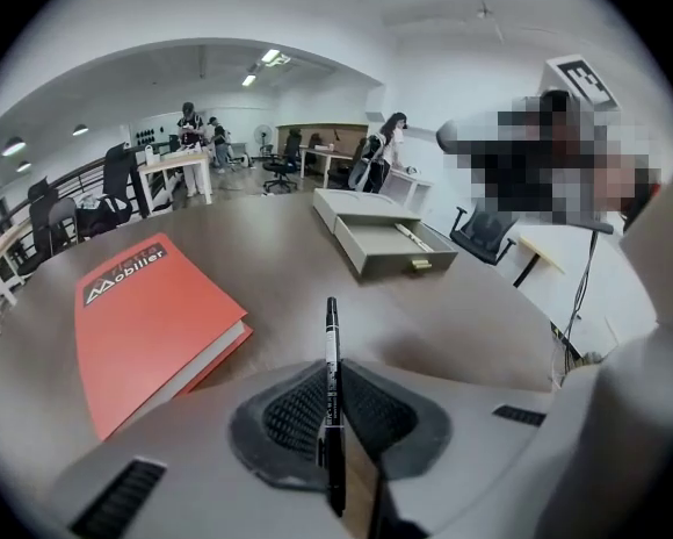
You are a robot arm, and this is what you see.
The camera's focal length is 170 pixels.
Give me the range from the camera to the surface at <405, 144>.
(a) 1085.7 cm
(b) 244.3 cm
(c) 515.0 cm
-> (b)
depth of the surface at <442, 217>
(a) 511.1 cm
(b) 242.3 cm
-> (b)
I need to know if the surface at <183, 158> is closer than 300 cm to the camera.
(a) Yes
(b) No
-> (a)
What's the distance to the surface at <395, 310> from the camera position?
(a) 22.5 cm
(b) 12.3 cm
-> (a)
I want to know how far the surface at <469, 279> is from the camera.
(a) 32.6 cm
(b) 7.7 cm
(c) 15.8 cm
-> (a)
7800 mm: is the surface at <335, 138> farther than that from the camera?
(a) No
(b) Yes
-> (a)
